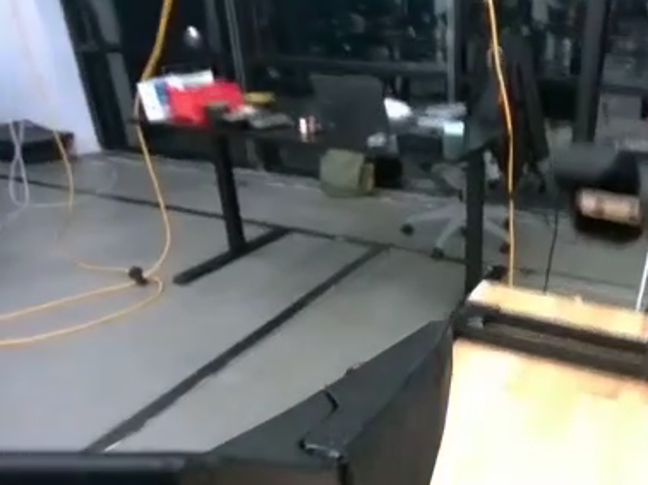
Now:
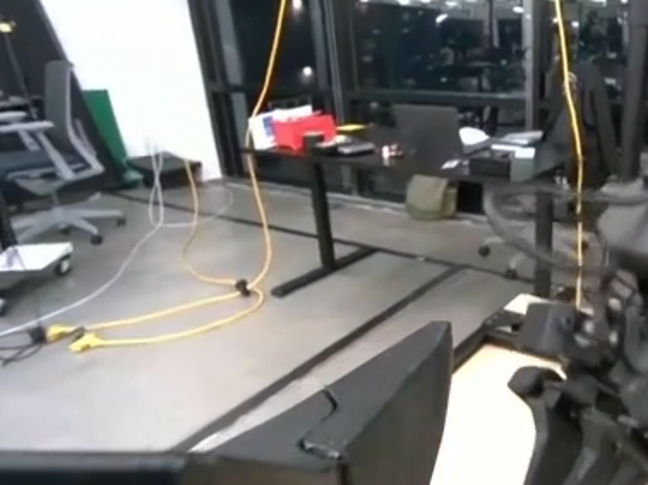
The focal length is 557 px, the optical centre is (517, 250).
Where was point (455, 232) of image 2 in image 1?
[374, 209]
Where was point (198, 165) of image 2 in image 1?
[69, 136]
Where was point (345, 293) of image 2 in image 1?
[258, 279]
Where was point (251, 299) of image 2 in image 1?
[148, 288]
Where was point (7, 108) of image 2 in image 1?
out of view
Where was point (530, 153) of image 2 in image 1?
[459, 129]
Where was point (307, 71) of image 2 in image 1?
[193, 31]
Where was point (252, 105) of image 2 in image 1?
[138, 69]
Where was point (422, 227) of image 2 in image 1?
[339, 204]
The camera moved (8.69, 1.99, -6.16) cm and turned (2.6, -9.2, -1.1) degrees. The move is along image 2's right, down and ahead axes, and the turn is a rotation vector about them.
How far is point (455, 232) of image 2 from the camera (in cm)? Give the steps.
Same point in image 1: (374, 209)
Lens distortion: small
With the camera's turn undone = (374, 209) rotated by (-2.6, 9.2, 1.1) degrees = (467, 233)
Shift in x = 467 - 455 = 12 px
Pixels from centre = 467 - 517 = -50 px
Depth = (focal length · move right - pixels from centre · move ahead) / shift = (557 · 8.69 - (-50) · (-6.16)) / 12 = (4840.33 - 308) / 12 = 4532.33 / 12 = 377.7 cm
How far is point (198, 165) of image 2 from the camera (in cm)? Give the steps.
Same point in image 1: (69, 136)
Lens distortion: too large to triangulate
Depth ≈ 496.5 cm
